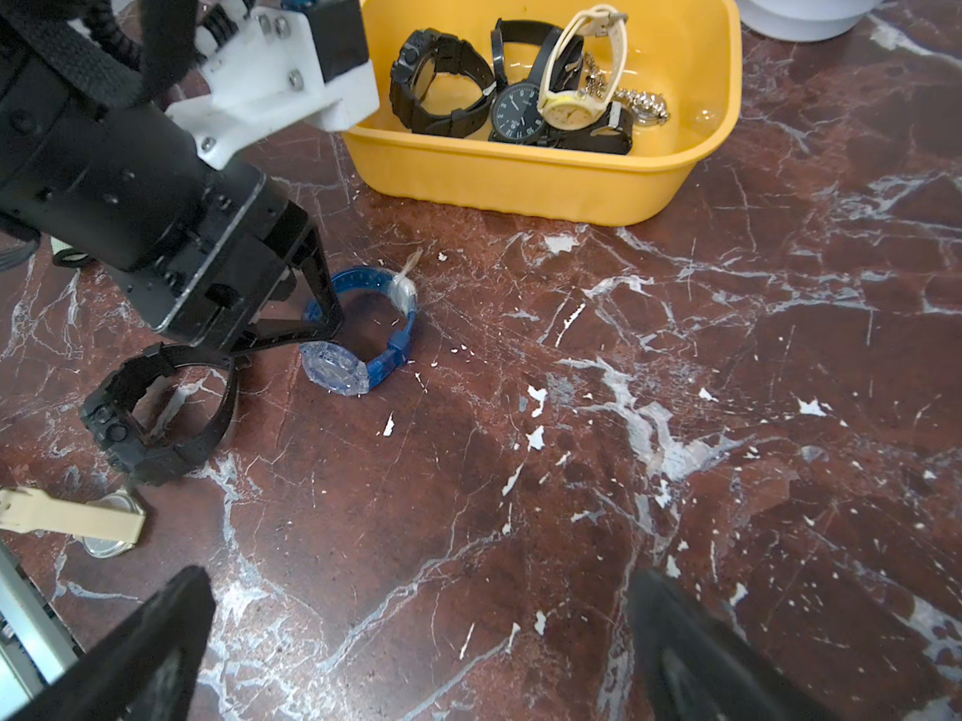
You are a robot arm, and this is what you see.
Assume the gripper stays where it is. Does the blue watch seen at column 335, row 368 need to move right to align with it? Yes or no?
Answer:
Yes
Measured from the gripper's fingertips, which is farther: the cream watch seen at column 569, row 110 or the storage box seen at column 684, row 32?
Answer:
The storage box
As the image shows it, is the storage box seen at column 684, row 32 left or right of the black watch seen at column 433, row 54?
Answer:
Right
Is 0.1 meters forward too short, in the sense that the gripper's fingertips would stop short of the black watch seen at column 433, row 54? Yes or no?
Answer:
Yes
